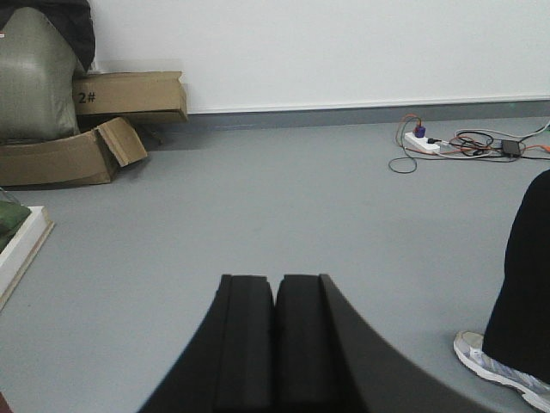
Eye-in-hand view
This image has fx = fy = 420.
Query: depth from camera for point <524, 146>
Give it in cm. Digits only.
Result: 220.3
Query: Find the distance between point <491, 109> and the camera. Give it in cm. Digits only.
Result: 248.7
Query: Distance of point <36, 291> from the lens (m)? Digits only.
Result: 1.400
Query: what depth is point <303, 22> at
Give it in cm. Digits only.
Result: 215.7
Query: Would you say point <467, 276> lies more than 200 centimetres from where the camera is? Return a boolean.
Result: False
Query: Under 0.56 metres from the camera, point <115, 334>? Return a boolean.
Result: False
